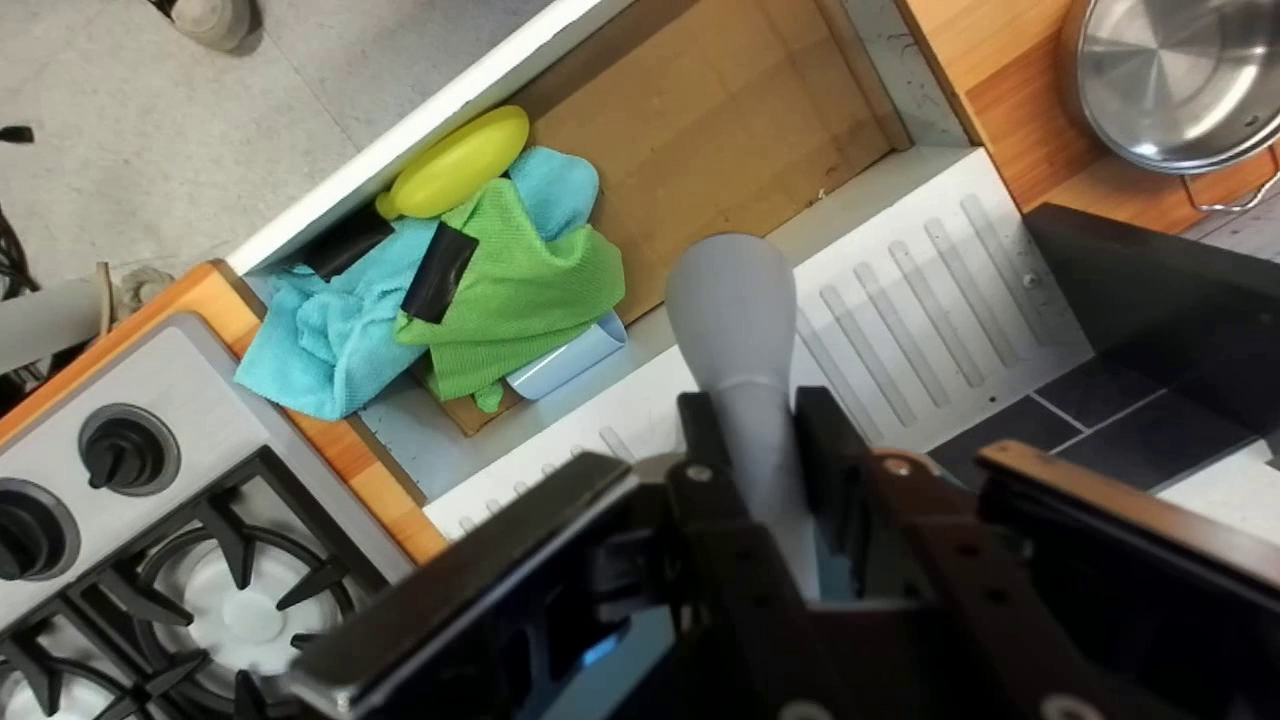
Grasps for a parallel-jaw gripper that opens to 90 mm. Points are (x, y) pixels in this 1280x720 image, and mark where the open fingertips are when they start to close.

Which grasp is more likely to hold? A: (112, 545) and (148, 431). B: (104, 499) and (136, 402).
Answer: B

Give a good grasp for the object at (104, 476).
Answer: [[109, 504], [133, 399]]

